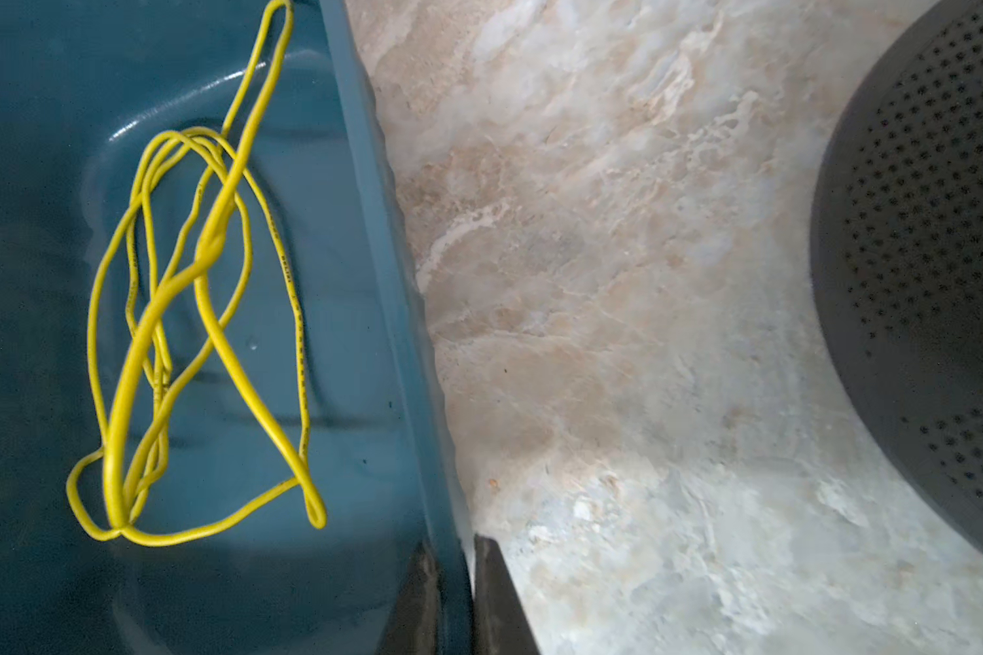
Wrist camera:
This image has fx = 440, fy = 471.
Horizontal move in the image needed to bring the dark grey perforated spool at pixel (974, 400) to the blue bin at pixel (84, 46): left.
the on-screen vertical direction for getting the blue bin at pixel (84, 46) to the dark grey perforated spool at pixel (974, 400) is down
